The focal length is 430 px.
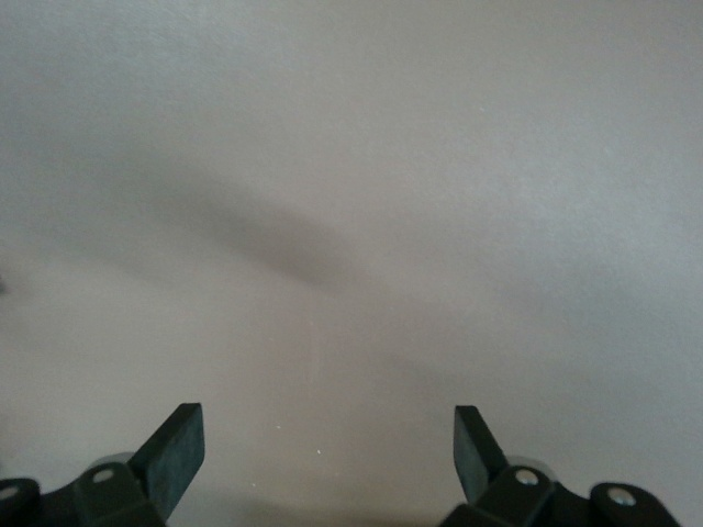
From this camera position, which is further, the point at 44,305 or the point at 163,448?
the point at 44,305

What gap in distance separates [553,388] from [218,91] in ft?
0.948

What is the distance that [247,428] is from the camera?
12.07 inches

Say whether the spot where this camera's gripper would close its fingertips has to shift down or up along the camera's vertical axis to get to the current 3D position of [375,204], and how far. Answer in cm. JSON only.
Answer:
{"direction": "up", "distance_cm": 10.1}

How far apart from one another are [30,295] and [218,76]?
18.9 cm

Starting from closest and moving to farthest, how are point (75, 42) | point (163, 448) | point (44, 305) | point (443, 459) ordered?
1. point (163, 448)
2. point (75, 42)
3. point (44, 305)
4. point (443, 459)

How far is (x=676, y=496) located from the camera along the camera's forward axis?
0.325m

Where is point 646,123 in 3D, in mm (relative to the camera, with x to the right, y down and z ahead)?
(168, -83, 243)

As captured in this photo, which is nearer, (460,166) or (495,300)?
(460,166)

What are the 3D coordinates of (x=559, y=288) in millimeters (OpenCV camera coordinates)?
(132, 13, 274)

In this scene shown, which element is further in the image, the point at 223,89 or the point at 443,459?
the point at 443,459

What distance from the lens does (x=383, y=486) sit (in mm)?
322

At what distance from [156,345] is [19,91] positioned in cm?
16.9

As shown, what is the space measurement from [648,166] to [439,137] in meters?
0.126

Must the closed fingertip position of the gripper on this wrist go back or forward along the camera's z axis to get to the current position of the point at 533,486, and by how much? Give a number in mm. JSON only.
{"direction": "back", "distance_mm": 63}

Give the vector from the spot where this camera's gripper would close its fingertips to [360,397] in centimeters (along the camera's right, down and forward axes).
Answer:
(1.4, 2.9, 13.4)

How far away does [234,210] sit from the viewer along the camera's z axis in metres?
0.259

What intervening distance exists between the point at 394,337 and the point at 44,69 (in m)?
0.259

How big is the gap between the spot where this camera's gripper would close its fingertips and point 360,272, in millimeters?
123

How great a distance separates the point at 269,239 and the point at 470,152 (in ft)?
0.432

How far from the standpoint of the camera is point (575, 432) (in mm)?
307

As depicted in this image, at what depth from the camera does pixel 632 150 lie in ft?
0.812

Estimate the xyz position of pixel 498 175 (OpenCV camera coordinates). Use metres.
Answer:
(0.085, -0.055, 0.252)

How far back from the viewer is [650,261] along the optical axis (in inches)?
10.54

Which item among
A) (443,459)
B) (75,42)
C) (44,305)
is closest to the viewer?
(75,42)

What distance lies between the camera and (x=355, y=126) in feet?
0.801

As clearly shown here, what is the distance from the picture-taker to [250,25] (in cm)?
22.8
